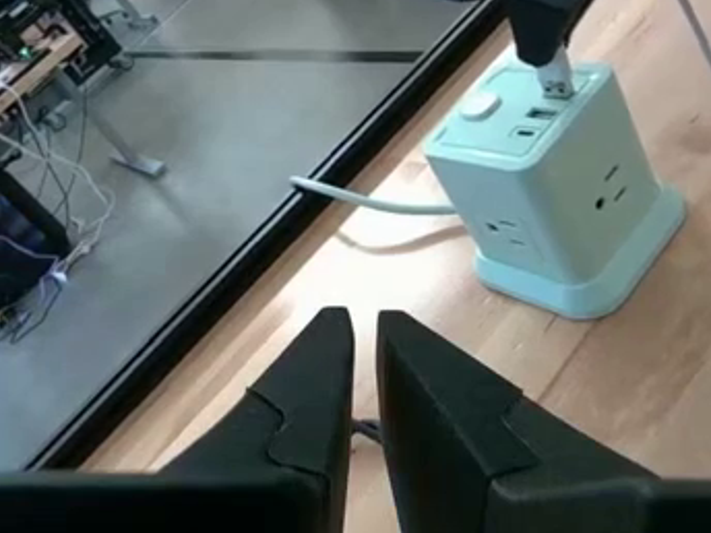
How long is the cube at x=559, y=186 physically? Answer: Roughly 119 mm.
